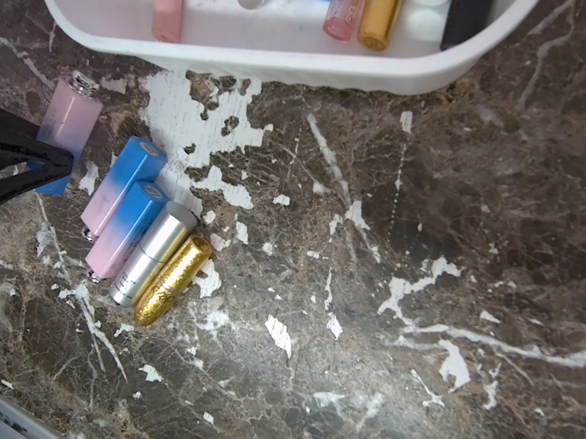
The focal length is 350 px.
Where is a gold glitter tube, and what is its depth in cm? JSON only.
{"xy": [173, 281], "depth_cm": 23.1}
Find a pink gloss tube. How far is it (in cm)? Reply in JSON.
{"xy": [169, 9], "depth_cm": 21.7}
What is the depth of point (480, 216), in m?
0.19
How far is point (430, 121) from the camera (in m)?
0.19
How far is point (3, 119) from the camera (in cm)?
19.9
